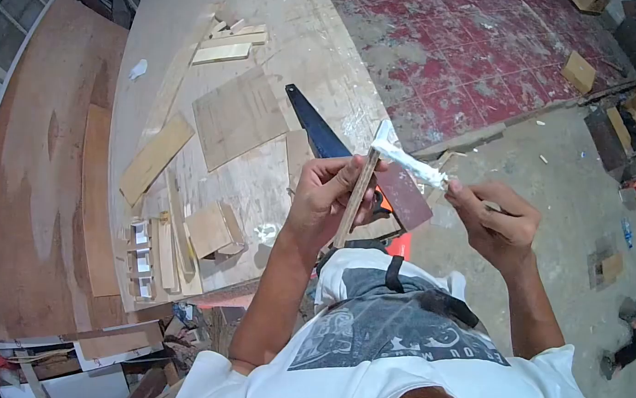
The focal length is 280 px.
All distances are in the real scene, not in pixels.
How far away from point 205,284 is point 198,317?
37.13 inches

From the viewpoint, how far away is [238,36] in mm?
1007

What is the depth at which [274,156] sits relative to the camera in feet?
2.821

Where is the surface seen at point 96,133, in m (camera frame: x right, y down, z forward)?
(-1.394, -0.396, 1.314)

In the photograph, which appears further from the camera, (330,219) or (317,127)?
(317,127)

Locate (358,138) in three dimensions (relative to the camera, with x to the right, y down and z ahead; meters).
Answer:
(0.121, -0.183, 0.841)

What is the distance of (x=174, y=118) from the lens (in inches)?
38.00

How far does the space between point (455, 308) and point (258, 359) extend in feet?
0.960

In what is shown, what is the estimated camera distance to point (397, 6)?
5.320ft

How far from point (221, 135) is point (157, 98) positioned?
1.337 ft

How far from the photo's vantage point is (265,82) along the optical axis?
0.936 m

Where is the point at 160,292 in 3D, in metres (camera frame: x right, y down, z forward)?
(-0.512, 0.291, 0.767)

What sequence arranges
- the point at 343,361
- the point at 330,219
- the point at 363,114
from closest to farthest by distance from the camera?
the point at 343,361 → the point at 330,219 → the point at 363,114

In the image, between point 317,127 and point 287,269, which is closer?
point 287,269

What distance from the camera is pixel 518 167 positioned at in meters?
1.370

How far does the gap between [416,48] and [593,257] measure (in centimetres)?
185.9

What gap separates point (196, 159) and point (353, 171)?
2.601ft

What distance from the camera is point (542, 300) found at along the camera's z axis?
269 millimetres

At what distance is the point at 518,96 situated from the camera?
4.450 ft

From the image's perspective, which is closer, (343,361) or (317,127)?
(343,361)

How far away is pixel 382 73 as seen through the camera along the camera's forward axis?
1522 mm

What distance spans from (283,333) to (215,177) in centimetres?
67.2

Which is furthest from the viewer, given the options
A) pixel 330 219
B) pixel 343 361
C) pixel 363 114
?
pixel 363 114
